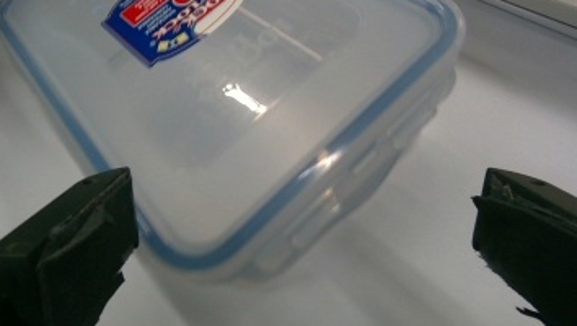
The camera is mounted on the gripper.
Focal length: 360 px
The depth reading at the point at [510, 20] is 19.4 cm.
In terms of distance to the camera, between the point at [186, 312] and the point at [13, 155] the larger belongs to the point at [13, 155].
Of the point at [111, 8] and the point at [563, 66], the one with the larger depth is the point at [563, 66].
